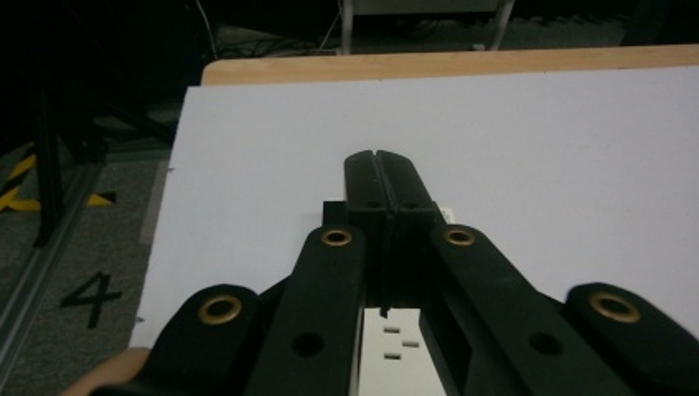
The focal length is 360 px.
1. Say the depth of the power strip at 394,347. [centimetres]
Looks like 16.8 centimetres.
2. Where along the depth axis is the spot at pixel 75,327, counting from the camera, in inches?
32.2 inches.
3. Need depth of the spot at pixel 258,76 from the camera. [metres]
0.425 metres.
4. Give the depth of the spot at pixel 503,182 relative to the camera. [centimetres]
28.6 centimetres or so.
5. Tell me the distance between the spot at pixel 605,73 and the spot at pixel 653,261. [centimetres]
That's roughly 30.3 centimetres.
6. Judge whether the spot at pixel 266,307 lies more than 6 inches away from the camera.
No
